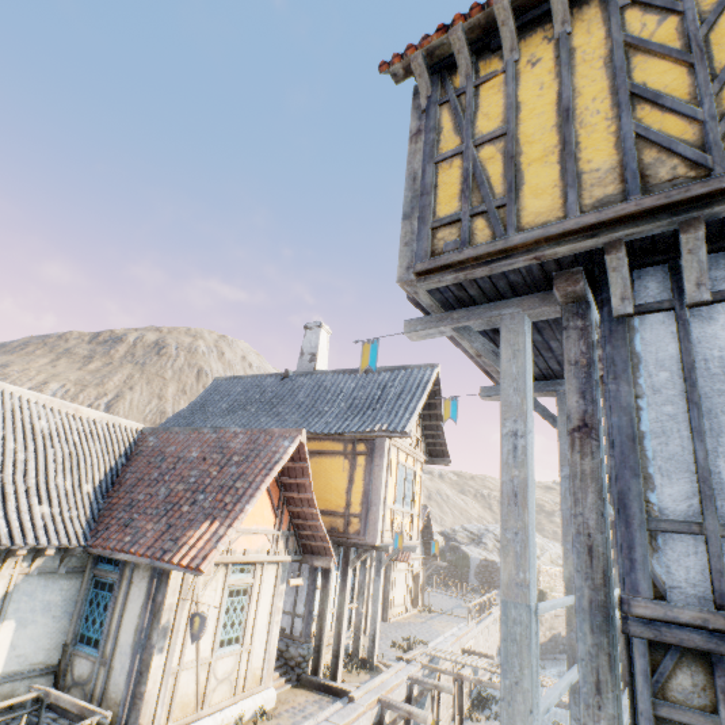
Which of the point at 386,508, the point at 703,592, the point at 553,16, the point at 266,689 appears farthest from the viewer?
the point at 386,508

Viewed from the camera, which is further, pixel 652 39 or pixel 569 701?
pixel 569 701

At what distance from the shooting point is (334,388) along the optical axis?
621 inches

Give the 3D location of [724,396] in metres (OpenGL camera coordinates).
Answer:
(2.71, -0.27, -3.41)

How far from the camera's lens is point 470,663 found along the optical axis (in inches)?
589

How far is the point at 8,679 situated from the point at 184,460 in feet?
16.2

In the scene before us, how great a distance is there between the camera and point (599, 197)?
392cm

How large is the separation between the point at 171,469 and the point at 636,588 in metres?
9.47

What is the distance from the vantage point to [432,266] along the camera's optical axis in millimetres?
4598

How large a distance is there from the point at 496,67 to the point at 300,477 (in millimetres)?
8716

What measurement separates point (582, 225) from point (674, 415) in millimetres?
1713

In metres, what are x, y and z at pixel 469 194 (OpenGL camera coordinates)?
(1.10, 1.74, -4.70)

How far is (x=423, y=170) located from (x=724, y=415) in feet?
12.4

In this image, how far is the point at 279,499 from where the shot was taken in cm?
1064

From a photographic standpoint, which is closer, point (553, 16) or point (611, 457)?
point (611, 457)

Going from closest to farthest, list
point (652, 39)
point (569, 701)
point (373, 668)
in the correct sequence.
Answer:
point (652, 39), point (569, 701), point (373, 668)

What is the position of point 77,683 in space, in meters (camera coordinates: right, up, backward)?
(-5.37, -6.07, -7.58)

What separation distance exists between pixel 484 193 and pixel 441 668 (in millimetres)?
15548

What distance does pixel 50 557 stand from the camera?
26.2ft

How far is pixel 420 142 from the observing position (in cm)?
552

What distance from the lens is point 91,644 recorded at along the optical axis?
7.79 metres

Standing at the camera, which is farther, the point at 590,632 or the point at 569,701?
the point at 569,701

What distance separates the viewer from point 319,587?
42.1 ft
